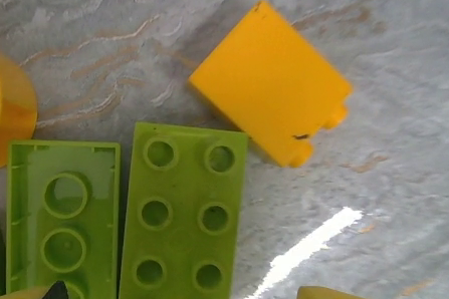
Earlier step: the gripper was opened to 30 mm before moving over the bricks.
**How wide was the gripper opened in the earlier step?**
30 mm

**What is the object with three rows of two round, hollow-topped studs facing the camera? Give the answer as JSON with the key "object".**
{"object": "green toy building brick"}

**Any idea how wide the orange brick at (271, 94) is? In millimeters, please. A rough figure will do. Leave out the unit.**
38

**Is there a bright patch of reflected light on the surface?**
Yes, a bright white reflection shows on the surface toward the lower right.

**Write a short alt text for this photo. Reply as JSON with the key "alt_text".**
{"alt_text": "Green and yellow-orange toy building bricks on a grey marbled surface"}

